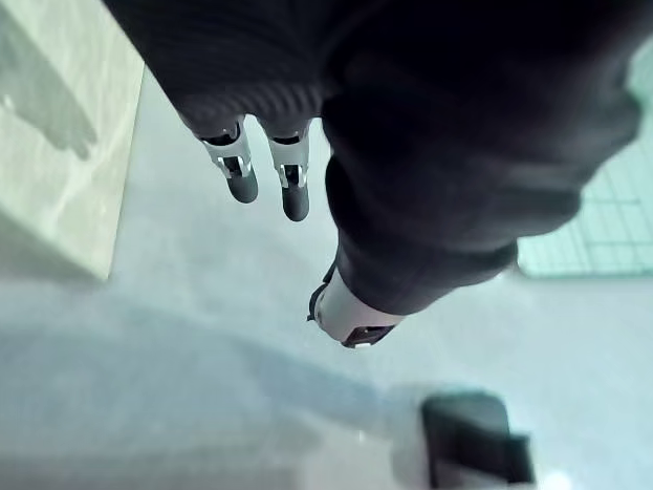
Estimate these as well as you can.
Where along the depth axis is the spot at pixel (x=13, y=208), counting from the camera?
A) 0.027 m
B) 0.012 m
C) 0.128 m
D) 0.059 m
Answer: C
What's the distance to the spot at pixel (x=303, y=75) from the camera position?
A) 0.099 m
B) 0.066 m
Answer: B
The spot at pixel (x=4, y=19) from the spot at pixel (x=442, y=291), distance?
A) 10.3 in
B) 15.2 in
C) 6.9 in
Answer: C
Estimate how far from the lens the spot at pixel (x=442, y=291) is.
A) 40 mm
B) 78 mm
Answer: B
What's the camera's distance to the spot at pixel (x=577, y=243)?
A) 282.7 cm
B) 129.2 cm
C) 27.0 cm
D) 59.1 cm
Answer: C
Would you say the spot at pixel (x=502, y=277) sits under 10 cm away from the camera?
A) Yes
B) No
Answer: B
